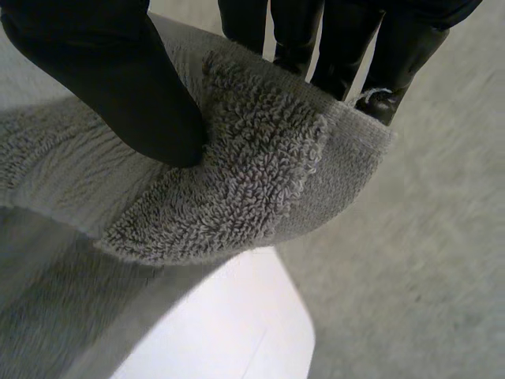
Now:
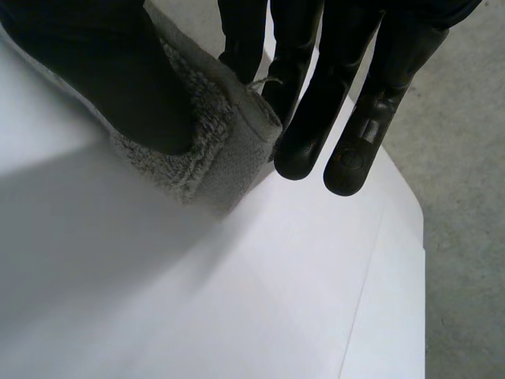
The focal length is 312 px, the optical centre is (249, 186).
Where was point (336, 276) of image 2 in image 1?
out of view
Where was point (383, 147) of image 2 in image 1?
[281, 259]
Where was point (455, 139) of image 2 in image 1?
[350, 264]
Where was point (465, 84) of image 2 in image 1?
[361, 212]
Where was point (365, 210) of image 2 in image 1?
[222, 366]
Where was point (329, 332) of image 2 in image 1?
out of view
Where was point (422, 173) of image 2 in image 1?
[318, 293]
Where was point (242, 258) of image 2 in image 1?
out of view
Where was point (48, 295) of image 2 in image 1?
out of view
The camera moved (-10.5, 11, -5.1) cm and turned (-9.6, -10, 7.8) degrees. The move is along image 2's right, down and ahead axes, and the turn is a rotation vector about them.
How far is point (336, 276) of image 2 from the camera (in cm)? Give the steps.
Match in image 1: out of view, so can't triangulate
Depth ≈ 30.8 cm
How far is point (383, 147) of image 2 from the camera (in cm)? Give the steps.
Match in image 1: (281, 259)
Lens distortion: small
Without the rotation = (281, 259) rotated by (9.6, 10, -7.8) degrees = (342, 198)
Parallax in y = 198 − 147 = 51 px
Pixels from centre = 198 − 186 = 12 px
Depth = (focal length × move down − pixels from centre × move ahead) / parallax = (312 × 11 − 12 × (-5.1)) / 51 = (3432 − (-61.2)) / 51 = 3493.2 / 51 = 68.5 cm
